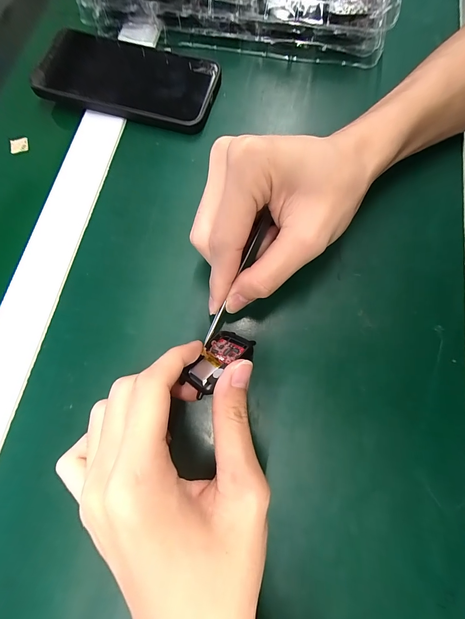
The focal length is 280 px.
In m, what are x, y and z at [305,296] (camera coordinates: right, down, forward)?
(0.054, -0.010, 0.205)

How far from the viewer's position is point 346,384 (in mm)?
190

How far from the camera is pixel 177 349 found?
0.169 metres

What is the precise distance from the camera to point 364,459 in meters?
0.176

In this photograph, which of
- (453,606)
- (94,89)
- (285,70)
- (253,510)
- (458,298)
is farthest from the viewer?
(285,70)

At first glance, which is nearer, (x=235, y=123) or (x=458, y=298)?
(x=458, y=298)

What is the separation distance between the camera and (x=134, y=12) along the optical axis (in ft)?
0.871

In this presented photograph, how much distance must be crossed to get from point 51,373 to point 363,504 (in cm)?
22.0

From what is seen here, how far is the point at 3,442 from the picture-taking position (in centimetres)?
18.3

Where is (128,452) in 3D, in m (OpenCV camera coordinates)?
(-0.045, 0.062, 0.121)

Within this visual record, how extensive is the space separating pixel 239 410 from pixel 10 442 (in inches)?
6.15

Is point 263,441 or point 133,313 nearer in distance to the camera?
point 263,441

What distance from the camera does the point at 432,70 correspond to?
19.5 centimetres

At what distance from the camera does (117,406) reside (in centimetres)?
15.1

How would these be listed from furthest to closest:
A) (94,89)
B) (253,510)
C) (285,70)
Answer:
1. (285,70)
2. (94,89)
3. (253,510)

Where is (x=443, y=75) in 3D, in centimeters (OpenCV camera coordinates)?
(14.1, -15.7, 18.7)

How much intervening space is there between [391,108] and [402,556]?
0.280 meters

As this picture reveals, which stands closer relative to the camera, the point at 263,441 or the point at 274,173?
the point at 274,173

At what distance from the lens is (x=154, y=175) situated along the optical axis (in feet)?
0.777

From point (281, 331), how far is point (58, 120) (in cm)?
30.5

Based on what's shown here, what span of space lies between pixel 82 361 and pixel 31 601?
135 mm

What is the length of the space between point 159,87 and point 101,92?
0.164 ft

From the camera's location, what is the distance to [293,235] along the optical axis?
0.158m
